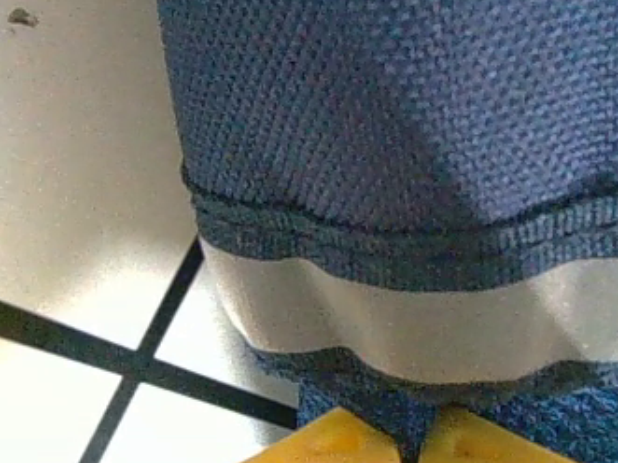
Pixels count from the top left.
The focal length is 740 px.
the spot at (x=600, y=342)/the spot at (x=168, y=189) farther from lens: The spot at (x=168, y=189).
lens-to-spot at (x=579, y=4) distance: 0.057 m.
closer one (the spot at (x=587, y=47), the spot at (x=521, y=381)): The spot at (x=587, y=47).
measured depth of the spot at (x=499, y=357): 0.077 m.
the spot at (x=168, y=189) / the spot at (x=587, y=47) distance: 0.067 m.
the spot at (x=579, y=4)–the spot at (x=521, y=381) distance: 0.041 m.
